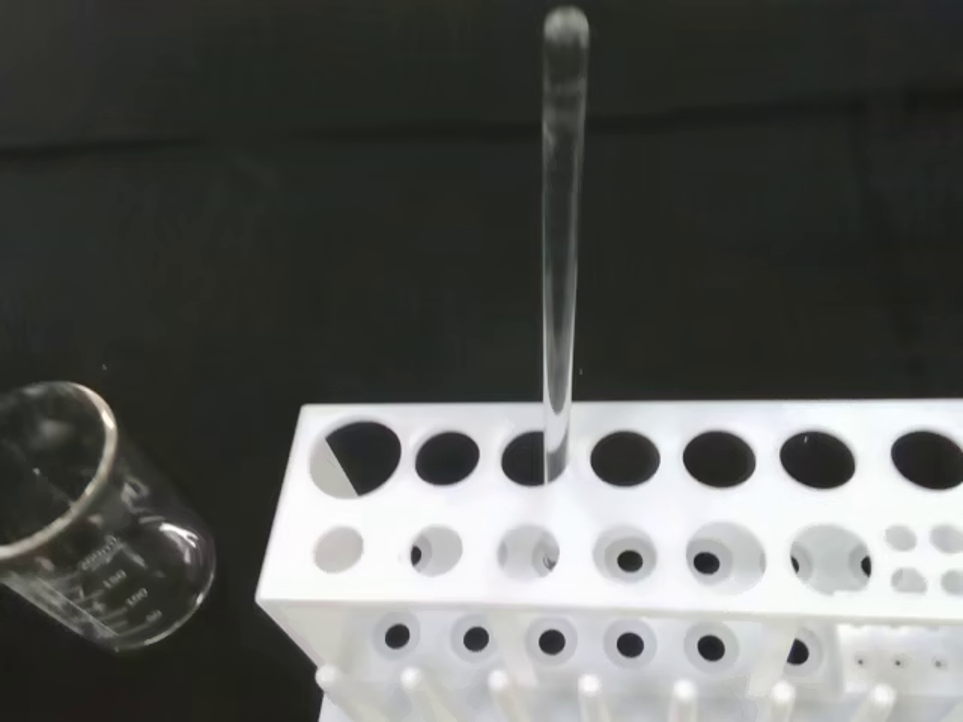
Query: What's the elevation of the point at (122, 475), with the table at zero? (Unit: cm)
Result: Relative to the table, the height of the point at (122, 475) is 8.5 centimetres.
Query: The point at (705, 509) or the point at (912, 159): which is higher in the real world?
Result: The one that's higher is the point at (705, 509).
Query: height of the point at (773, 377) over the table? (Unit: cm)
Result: The point at (773, 377) is 0.0 centimetres above the table.
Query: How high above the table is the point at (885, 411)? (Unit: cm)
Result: Relative to the table, the height of the point at (885, 411) is 8.9 centimetres.
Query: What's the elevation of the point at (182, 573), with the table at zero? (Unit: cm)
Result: The point at (182, 573) is 2.2 centimetres above the table.
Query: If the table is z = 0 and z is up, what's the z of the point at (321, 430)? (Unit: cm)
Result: Relative to the table, the height of the point at (321, 430) is 8.7 centimetres.
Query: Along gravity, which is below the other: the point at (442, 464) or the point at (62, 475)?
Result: The one that's lower is the point at (62, 475).
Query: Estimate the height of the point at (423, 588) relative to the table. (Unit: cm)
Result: Relative to the table, the height of the point at (423, 588) is 8.9 centimetres.
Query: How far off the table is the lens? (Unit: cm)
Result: The camera is 34.2 centimetres above the table.
